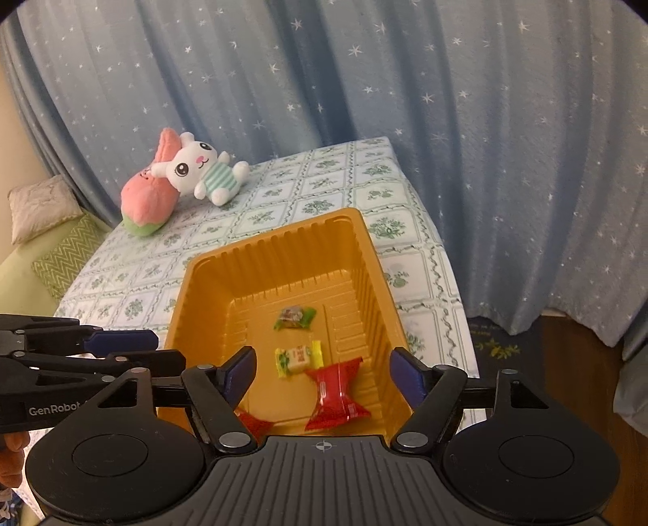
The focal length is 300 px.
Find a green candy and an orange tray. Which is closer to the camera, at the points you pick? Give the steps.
Green candy: at (295, 317), depth ~ 30.8 cm
Orange tray: at (375, 259), depth ~ 26.3 cm
Depths: 26.3 < 30.8
Closer: orange tray
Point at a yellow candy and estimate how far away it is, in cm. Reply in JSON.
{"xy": [297, 358], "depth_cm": 27.3}
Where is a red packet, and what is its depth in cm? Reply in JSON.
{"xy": [336, 394], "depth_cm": 21.6}
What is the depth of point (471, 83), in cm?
50.4
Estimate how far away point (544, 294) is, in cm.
85.3
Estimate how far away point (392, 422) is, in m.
0.203
